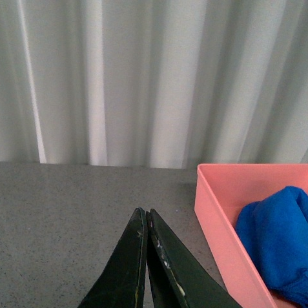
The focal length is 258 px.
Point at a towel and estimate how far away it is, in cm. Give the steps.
Location: (282, 242)
Edges: (279, 191), (279, 294)
Apparent span = 294 - 191 = 103 px
Real span ~ 16.2 cm
Distance = focal length * real span / apparent span = 258 * 16.2 / 103 = 40.6 cm
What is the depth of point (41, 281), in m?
0.395
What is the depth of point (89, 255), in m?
0.440
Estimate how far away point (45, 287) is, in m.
0.387
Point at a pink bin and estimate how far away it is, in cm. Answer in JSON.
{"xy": [221, 223], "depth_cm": 38.6}
